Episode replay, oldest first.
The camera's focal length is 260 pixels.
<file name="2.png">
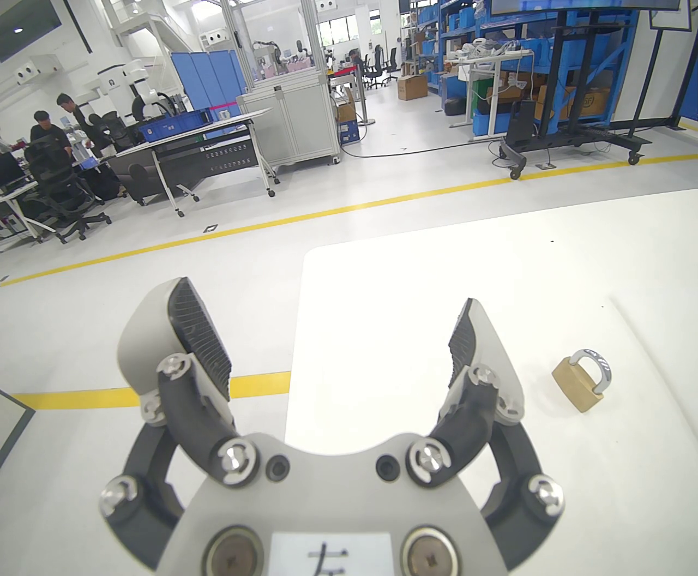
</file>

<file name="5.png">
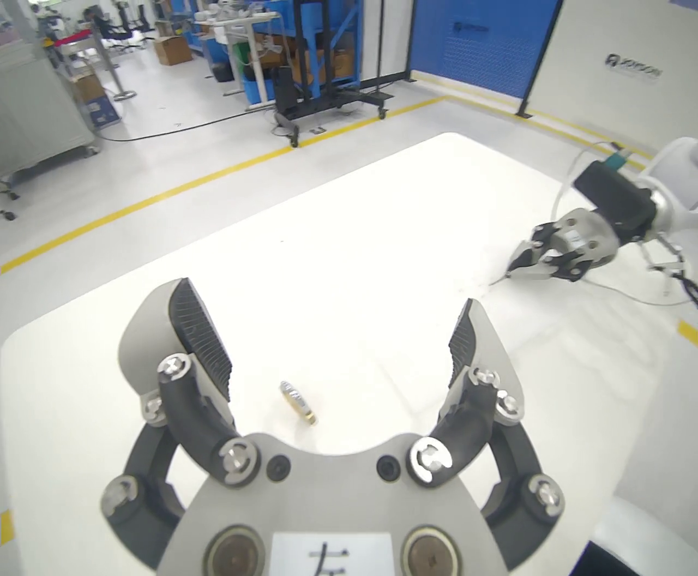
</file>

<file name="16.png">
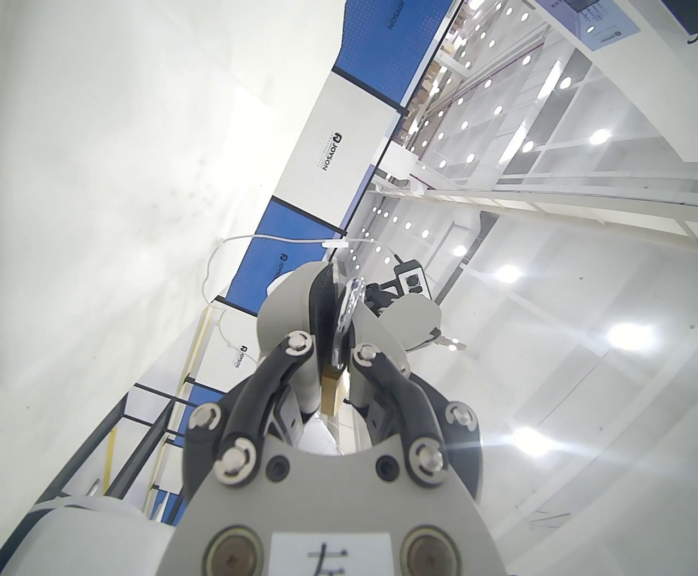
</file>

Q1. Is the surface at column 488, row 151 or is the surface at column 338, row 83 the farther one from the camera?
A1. surface at column 488, row 151

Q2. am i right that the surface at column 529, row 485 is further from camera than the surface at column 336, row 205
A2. Yes.

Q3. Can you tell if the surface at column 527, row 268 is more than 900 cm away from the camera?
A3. No.

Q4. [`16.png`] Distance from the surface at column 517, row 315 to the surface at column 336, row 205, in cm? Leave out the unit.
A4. 621

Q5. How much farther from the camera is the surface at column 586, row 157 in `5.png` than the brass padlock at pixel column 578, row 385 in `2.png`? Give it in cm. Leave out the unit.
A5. 182

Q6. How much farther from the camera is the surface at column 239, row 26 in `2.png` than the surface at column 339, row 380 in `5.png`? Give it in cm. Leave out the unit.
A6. 197

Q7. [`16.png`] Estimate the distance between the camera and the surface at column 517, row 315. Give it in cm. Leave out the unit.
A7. 675

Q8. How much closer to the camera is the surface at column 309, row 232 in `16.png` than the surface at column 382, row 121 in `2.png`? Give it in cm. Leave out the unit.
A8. 63

